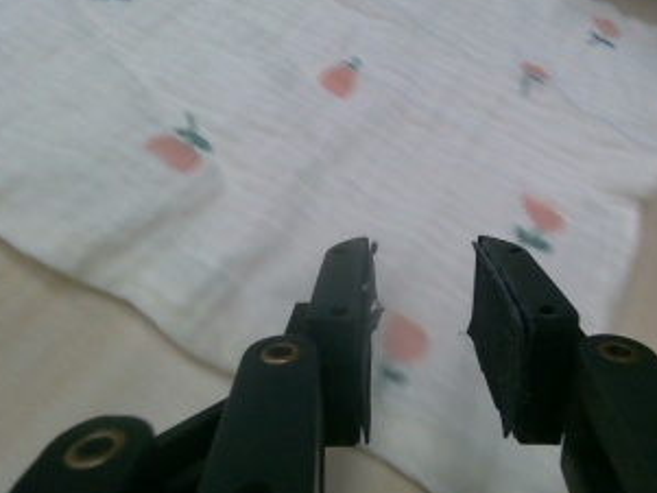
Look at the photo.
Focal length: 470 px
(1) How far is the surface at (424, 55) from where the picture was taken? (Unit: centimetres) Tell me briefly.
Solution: The camera sees the surface at (424, 55) at a depth of 21 centimeters.
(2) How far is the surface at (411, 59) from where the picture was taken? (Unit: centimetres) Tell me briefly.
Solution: The camera sees the surface at (411, 59) at a depth of 21 centimeters.
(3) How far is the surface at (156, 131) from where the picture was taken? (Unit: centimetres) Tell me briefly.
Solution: The camera sees the surface at (156, 131) at a depth of 17 centimeters.
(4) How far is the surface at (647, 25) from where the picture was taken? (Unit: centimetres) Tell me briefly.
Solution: The camera sees the surface at (647, 25) at a depth of 26 centimeters.
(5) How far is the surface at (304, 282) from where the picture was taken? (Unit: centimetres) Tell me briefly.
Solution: The camera sees the surface at (304, 282) at a depth of 15 centimeters.
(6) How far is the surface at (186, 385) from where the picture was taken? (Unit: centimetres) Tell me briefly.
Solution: The camera sees the surface at (186, 385) at a depth of 13 centimeters.
